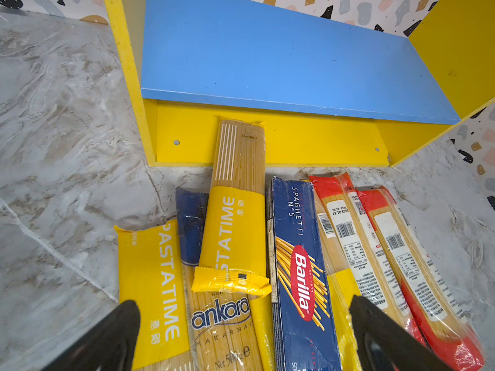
the wide Barilla box at (304, 325) separation from fingertips: 19.5 cm
